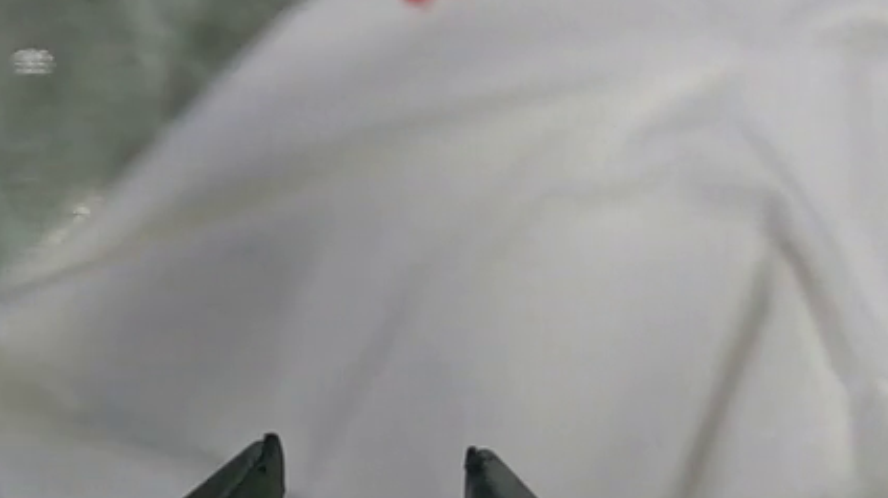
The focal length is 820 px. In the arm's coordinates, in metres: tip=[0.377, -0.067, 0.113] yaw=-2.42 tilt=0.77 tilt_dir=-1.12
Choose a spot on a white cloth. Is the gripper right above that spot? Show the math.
White cloth: at (681, 214)
Where the gripper would land: (300, 378)
Gap right in the picture ≈ 0.125 m
Gap up in the picture ≈ 0.051 m
Picture right, in the arm's axes = (cos(yaw), sin(yaw)) = (cos(-2.42), sin(-2.42)) = (-0.751, -0.661)
Picture up, in the arm's axes = (-sin(yaw), cos(yaw)) = (0.661, -0.751)
Move = gap right * picture right + gap up * picture up = 0.125 * (-0.751, -0.661) + 0.051 * (0.661, -0.751) = (-0.060, -0.121) m
Goal = tip + move = (0.377, -0.067) + (-0.060, -0.121) = (0.317, -0.188) m
Distance to move = sqrt((-0.060)^2 + (-0.121)^2) = 0.135 m
Lined up (within 0.02 m)? 0.135 >= 0.02, so no
